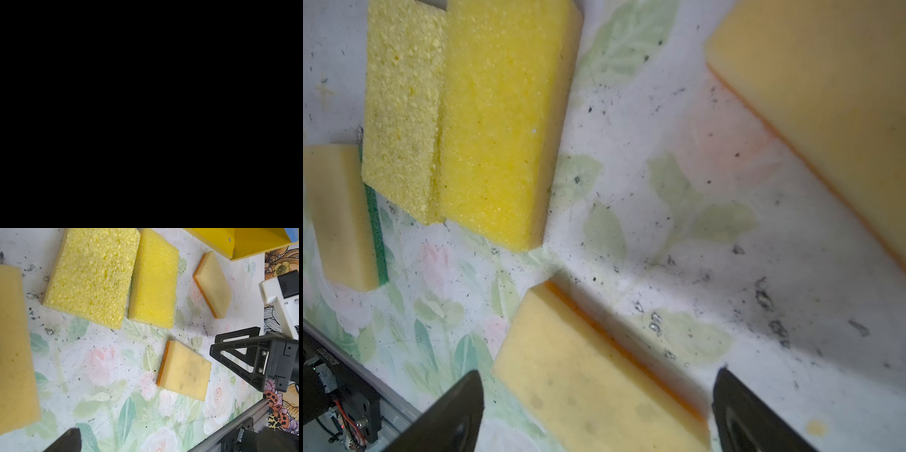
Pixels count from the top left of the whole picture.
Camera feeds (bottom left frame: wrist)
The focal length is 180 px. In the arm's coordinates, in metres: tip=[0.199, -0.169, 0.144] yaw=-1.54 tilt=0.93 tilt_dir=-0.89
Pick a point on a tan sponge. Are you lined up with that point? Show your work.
Tan sponge: pixel (213, 283)
Going straight down, the gripper lands at: (70, 393)
Offset right in the image ≈ 0.251 m
Offset up in the image ≈ 0.159 m
Image right, in the arm's axes = (cos(yaw), sin(yaw)) = (cos(-1.54), sin(-1.54)) = (0.031, -1.000)
Image up, in the arm's axes = (-sin(yaw), cos(yaw)) = (1.000, 0.031)
Move = offset right * image right + offset up * image up = 0.251 * (0.031, -1.000) + 0.159 * (1.000, 0.031) = (0.167, -0.246) m
Goal = tip + move = (0.199, -0.169) + (0.167, -0.246) = (0.366, -0.415) m
Length of the move = sqrt(0.167^2 + (-0.246)^2) = 0.297 m
Lined up (within 0.02 m)? 0.297 >= 0.02, so no
